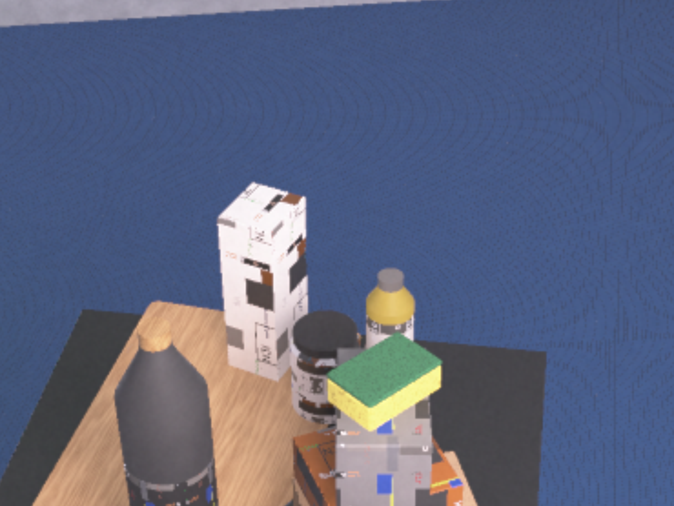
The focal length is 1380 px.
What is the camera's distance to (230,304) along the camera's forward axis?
1.604 meters

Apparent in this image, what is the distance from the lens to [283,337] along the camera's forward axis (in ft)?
5.309

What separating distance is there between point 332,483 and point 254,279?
34.2cm

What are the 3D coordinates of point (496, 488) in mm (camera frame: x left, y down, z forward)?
(-173, 256, 1495)

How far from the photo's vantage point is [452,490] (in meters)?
1.288

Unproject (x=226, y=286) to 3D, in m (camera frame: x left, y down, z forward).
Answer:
(0.127, 0.039, 1.590)

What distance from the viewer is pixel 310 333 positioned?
153.3 centimetres

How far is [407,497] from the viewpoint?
1247 millimetres

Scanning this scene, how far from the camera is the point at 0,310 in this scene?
113.40 inches

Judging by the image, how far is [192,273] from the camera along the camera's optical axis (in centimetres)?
297.7

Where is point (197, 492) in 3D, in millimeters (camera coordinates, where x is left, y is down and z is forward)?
(134, 230, 1310)

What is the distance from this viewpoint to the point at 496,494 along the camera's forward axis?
1.489 m

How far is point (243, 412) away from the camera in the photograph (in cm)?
159.6
